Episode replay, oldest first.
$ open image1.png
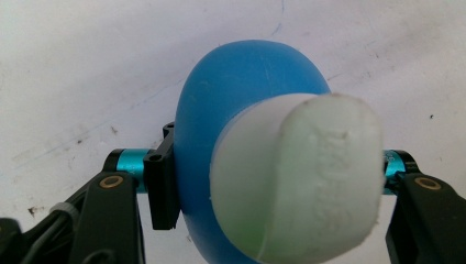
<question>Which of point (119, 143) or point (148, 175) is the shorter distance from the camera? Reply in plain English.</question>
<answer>Between point (119, 143) and point (148, 175), the one that comes first in depth is point (148, 175).</answer>
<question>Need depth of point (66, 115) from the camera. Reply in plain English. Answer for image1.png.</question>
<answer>The camera is separated from point (66, 115) by 211 mm.</answer>
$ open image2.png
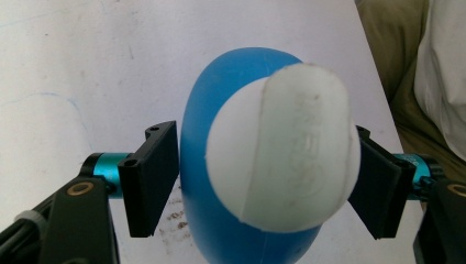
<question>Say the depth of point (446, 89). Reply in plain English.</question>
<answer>The camera is separated from point (446, 89) by 335 mm.</answer>
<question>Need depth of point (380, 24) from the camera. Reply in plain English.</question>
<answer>Looking through the camera, point (380, 24) is about 370 mm away.</answer>
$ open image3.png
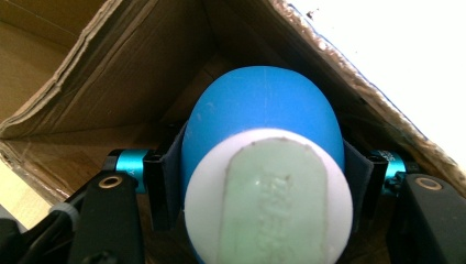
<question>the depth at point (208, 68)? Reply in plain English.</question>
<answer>From the lens, point (208, 68) is about 229 mm away.</answer>
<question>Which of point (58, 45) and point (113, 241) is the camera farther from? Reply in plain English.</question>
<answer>Depth comparison of point (58, 45) and point (113, 241): the farther is point (58, 45).</answer>
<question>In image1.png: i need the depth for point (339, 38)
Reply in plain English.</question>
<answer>Looking through the camera, point (339, 38) is about 238 mm away.</answer>
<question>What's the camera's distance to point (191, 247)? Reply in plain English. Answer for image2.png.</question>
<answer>The camera sees point (191, 247) at a depth of 231 mm.</answer>
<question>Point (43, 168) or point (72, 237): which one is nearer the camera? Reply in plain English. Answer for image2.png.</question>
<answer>For point (43, 168) versus point (72, 237), closer to the camera is point (72, 237).</answer>
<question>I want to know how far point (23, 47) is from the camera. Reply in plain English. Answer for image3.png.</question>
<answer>Measured from the camera, point (23, 47) is 147 mm away.</answer>
